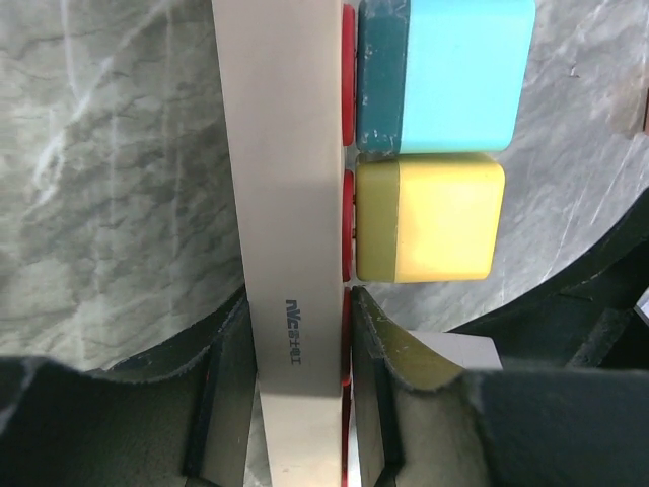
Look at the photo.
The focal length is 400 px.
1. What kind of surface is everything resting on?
It is a grey surface with a marble-like veined pattern.
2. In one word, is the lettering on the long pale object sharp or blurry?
Sharp
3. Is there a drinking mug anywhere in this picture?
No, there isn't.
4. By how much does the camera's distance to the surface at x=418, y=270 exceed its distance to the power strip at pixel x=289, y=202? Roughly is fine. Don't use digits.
Twenty-four millimetres.
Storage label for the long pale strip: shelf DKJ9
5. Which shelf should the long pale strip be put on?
The long pale strip should go on shelf DKJ9.
